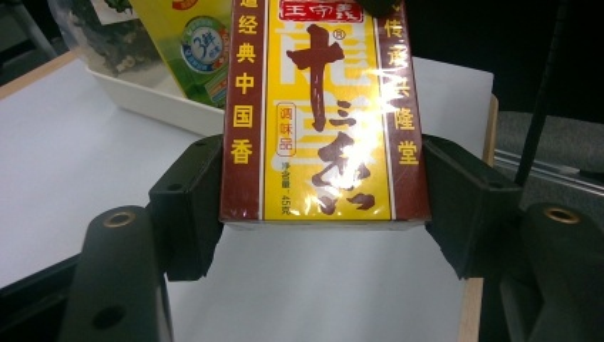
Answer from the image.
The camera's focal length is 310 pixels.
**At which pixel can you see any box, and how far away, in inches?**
x=324, y=114, 3.3 inches

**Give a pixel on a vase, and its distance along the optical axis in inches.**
vase not found

